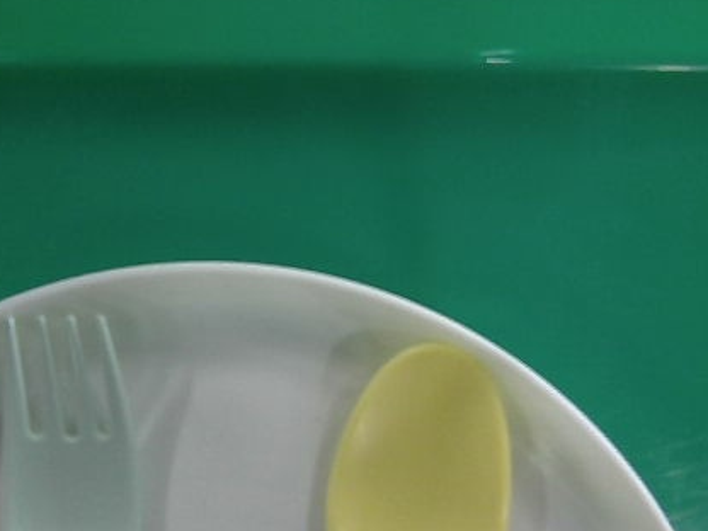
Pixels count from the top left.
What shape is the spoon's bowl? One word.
Oval

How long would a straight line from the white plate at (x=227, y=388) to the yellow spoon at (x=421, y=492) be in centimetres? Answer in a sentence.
The direct distance between the white plate at (x=227, y=388) and the yellow spoon at (x=421, y=492) works out to 4.3 cm.

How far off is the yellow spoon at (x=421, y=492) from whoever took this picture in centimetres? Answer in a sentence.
From the viewpoint of this photo, the yellow spoon at (x=421, y=492) is 14.7 cm away.

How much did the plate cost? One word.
Unknown

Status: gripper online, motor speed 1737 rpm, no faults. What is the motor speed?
1737 rpm

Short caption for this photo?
Utensils on a plate

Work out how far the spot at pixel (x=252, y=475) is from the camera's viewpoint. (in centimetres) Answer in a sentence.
From the viewpoint of this photo, the spot at pixel (x=252, y=475) is 15.5 cm away.

